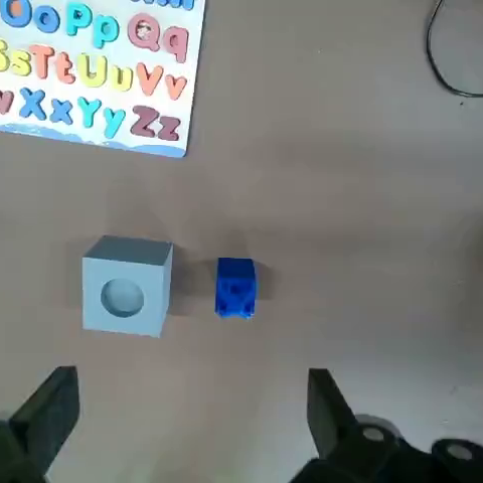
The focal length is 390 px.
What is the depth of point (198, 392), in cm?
57.4
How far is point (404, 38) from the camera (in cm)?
41.9
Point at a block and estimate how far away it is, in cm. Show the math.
Location: (126, 271)
Edges: (121, 333), (129, 238)
Apparent size = √((129 − 121)² + (333 − 238)²) = 95 px
Physical size ≈ 11.4 cm
Distance from the camera = focal length × physical size / apparent size = 390 × 11.4 / 95 = 46.8 cm
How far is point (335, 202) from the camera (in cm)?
47.8
